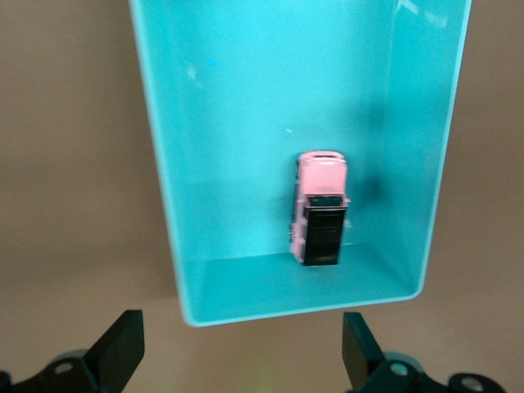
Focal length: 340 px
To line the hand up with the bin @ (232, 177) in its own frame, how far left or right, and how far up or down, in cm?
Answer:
2.8 centimetres to the left, 5.5 centimetres up.
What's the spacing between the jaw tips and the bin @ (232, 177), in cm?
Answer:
23.4 centimetres.
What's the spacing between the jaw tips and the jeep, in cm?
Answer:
21.2 centimetres.
